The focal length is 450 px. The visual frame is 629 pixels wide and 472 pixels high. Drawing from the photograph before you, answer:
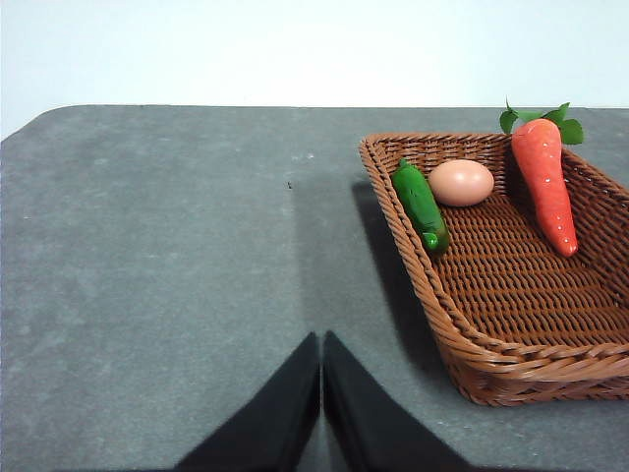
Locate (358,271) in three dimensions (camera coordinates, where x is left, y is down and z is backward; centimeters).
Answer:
(-3.0, 2.9, -36.9)

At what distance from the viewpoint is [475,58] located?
2.408 ft

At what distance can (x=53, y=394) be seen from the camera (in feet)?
0.858

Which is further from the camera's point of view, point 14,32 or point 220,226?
point 14,32

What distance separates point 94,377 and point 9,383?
0.049 metres

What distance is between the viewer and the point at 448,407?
26.1 cm

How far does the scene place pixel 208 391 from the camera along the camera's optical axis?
0.266m

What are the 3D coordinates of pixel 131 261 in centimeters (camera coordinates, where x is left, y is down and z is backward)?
(15.8, 2.0, -37.2)

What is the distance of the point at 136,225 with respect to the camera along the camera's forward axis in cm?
41.9

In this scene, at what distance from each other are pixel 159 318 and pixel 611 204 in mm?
364

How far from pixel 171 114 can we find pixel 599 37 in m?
0.702

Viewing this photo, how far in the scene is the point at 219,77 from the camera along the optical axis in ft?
2.352

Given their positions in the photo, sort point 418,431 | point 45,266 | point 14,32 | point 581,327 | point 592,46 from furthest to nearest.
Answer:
point 592,46, point 14,32, point 45,266, point 581,327, point 418,431

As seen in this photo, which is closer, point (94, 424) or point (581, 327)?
point (94, 424)

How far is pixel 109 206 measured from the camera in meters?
0.447

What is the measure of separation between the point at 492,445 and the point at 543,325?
0.104 meters

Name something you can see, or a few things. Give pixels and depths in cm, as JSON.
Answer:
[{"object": "basket", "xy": [511, 325], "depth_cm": 30.8}, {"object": "carrot", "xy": [545, 181], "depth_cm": 40.4}, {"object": "small green cucumber", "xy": [420, 204], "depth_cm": 37.2}, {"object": "pale egg", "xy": [461, 181], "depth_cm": 42.9}]

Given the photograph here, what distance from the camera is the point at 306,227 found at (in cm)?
42.5
